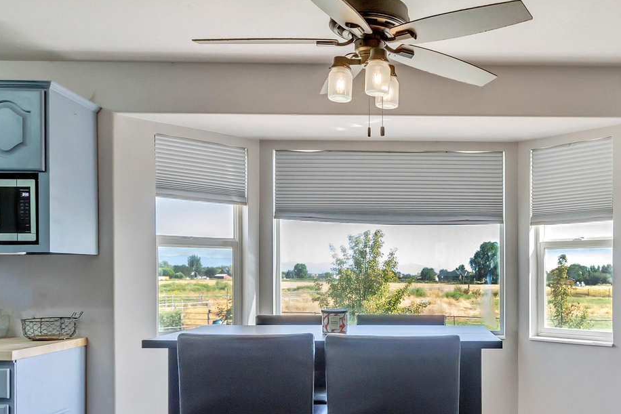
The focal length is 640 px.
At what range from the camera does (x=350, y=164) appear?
4.41 metres

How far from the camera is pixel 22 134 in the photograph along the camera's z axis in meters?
3.60

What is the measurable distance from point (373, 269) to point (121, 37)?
2019 mm

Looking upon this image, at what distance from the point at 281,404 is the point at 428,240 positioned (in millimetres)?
2480

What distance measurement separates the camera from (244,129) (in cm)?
419

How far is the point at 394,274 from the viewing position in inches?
172

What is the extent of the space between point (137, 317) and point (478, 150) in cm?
237

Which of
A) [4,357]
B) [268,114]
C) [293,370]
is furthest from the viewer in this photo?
[268,114]

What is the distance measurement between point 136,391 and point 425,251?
6.54ft

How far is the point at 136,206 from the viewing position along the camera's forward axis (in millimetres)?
4031

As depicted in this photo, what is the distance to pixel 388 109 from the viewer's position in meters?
3.52

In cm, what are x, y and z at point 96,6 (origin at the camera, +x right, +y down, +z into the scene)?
(-91, -87, 321)

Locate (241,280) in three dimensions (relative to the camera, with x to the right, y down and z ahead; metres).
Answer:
(-0.43, 0.50, 4.42)

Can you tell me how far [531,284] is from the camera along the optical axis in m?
4.00

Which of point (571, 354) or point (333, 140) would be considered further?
point (333, 140)

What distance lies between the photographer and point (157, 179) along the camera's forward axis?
13.6ft

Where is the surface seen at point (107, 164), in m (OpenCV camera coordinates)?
(-1.11, -0.22, 4.00)

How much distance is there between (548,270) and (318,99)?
1.81 metres

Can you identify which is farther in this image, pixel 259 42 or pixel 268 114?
pixel 268 114

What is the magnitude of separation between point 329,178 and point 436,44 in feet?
4.50

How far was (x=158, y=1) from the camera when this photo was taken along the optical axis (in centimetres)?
309

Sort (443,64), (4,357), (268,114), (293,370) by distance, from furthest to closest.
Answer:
(268,114), (4,357), (443,64), (293,370)
